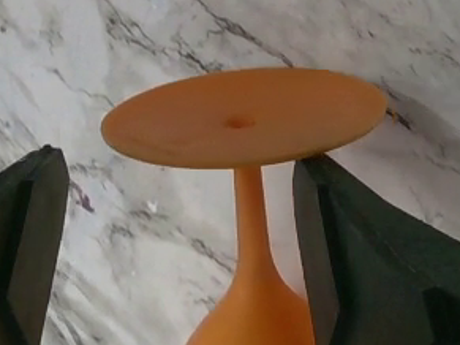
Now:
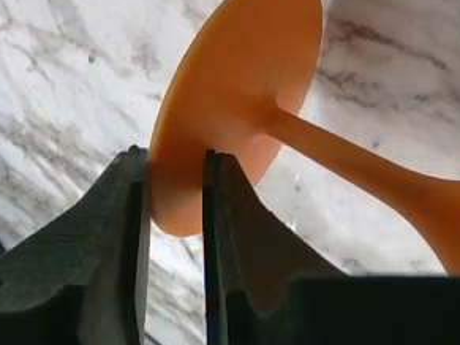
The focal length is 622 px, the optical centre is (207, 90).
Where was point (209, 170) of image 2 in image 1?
moved
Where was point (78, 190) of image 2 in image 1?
out of view
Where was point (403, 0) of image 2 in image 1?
[267, 4]
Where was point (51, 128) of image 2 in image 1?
out of view
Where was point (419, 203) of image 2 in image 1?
moved
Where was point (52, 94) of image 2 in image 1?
out of view
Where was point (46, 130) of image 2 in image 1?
out of view
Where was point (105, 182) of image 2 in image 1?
on the gripper
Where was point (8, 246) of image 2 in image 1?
out of view
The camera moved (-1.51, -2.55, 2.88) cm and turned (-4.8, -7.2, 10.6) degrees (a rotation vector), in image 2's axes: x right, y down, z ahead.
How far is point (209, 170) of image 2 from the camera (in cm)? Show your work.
Match in image 1: it moved, so can't triangulate
Estimated depth ≈ 13.3 cm
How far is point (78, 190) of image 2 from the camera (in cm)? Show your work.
Match in image 1: out of view, so can't triangulate
Estimated depth ≈ 35.0 cm
